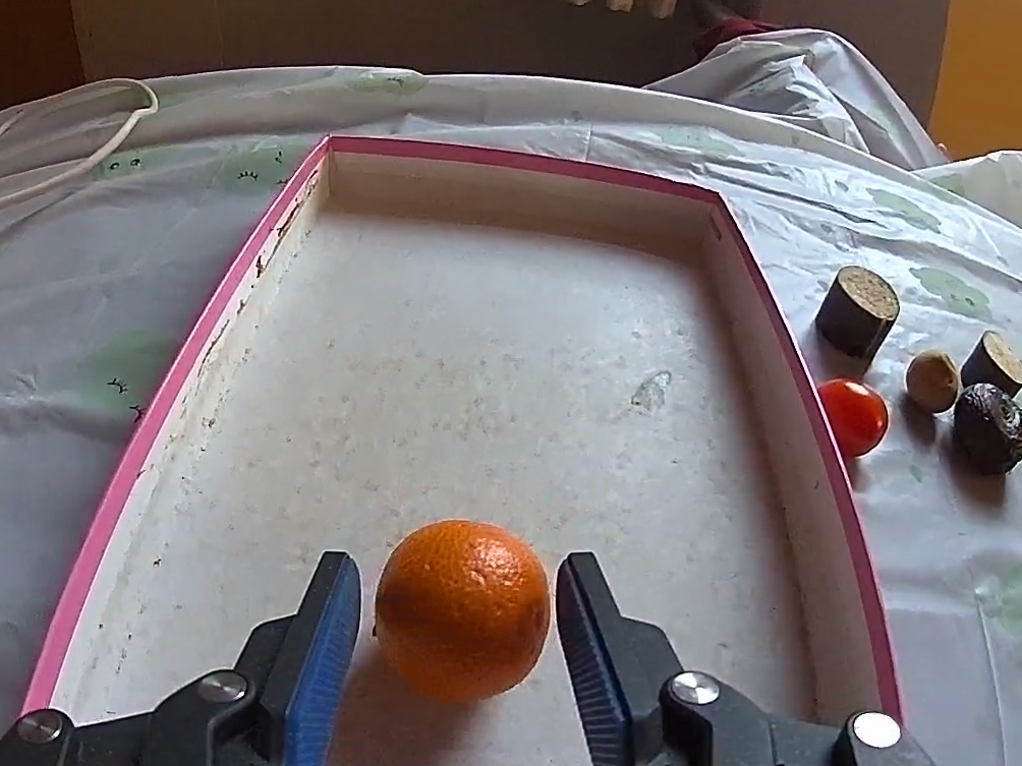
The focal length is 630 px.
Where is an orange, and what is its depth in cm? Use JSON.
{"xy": [464, 610], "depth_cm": 11.0}
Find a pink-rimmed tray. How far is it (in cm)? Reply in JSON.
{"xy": [227, 303], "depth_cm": 19.0}
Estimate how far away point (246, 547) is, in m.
0.16
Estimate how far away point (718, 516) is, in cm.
17.5
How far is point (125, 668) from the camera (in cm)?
12.9
